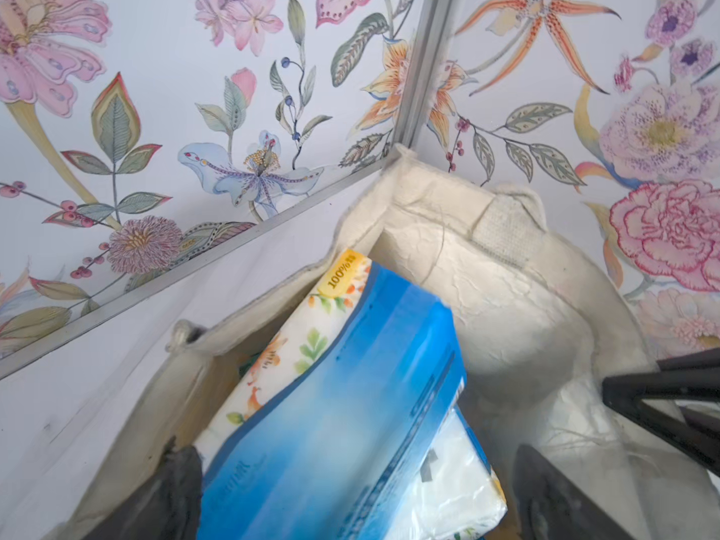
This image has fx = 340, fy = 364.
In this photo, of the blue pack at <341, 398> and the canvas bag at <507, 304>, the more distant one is the canvas bag.
